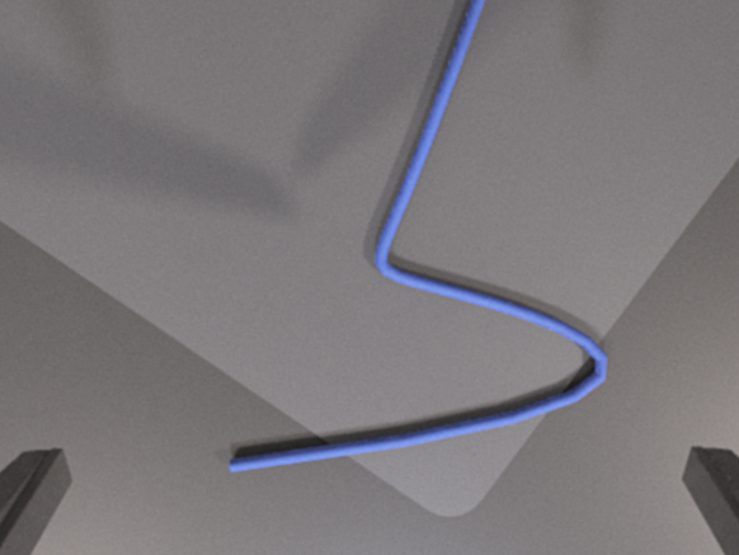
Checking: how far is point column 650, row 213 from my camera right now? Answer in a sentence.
The distance from the camera to point column 650, row 213 is 15.9 centimeters.

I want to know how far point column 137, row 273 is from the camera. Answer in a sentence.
The z-distance from the camera to point column 137, row 273 is 15.8 centimeters.

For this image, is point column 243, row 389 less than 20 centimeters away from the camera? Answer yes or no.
yes

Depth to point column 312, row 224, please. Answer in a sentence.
The distance between the camera and point column 312, row 224 comes out to 15.8 centimeters.

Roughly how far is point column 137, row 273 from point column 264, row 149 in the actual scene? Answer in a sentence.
Measured in 3D, the distance from point column 137, row 273 to point column 264, row 149 is 4.4 centimeters.

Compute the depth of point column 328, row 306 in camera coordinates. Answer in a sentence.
The distance between the camera and point column 328, row 306 comes out to 16.0 centimeters.

